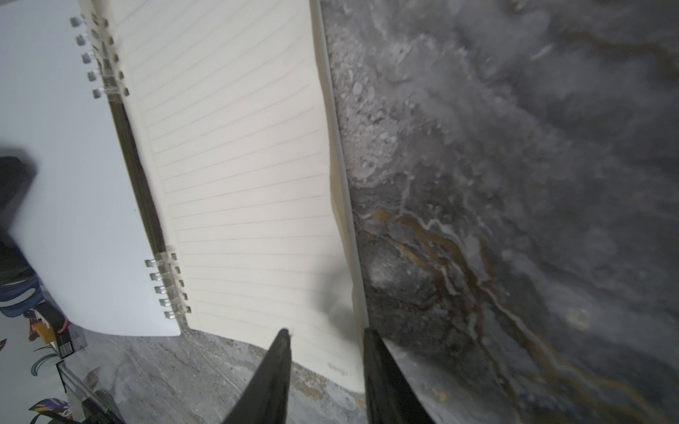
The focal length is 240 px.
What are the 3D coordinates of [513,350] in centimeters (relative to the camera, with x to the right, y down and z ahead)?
(6.0, 4.4, 7.8)

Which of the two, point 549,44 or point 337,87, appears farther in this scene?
point 337,87

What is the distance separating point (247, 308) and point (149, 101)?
12.7 cm

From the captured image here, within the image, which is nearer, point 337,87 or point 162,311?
point 337,87

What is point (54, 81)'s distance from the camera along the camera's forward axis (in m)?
0.154

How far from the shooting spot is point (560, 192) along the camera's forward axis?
0.065 meters

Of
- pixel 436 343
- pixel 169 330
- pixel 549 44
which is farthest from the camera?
pixel 169 330

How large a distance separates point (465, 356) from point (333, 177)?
3.09 inches

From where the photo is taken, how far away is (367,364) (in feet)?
0.284

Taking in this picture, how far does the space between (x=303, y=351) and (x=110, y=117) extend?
0.177 metres

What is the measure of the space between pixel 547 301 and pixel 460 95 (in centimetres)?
6.3

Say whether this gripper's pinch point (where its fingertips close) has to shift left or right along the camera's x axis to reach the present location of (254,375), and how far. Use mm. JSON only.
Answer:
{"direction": "left", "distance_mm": 23}

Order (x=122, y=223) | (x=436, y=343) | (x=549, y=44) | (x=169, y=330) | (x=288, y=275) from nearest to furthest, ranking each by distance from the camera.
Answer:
1. (x=549, y=44)
2. (x=436, y=343)
3. (x=288, y=275)
4. (x=122, y=223)
5. (x=169, y=330)

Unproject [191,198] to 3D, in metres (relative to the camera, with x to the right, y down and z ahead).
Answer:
(-0.080, -0.005, 0.139)

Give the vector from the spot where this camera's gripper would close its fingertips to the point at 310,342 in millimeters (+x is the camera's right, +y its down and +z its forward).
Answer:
(-11, 14, 28)

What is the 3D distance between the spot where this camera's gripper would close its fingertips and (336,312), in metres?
0.017

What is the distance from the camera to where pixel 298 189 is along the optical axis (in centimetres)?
10.4

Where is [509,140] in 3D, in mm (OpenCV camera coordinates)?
(52, -18, 69)

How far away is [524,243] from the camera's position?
0.233 ft

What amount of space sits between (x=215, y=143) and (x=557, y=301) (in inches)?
5.66

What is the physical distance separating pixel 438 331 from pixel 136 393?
0.384 metres

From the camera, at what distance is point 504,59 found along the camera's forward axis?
6.6 cm

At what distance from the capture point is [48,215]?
0.177 m

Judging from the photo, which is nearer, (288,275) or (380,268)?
(380,268)

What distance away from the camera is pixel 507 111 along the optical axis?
68 mm

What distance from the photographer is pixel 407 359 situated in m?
0.098

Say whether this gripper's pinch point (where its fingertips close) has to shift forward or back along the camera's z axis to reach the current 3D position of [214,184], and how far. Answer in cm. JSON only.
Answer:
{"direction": "forward", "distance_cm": 3.0}
